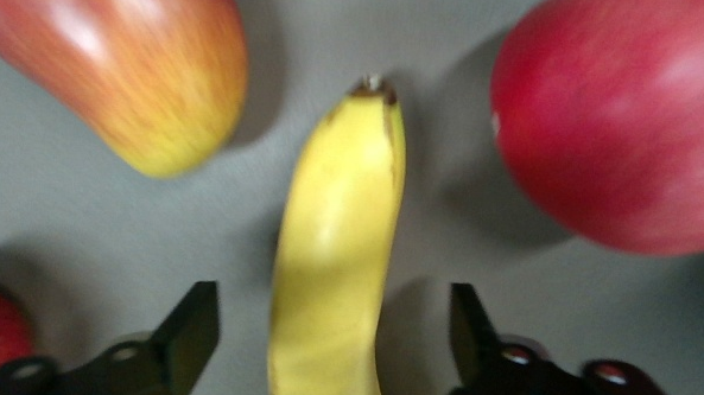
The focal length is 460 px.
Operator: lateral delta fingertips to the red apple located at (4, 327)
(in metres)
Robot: left by 0.119 m
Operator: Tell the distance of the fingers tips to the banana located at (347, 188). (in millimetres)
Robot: 59 mm
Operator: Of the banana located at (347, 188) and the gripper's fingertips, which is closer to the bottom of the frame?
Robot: the gripper's fingertips
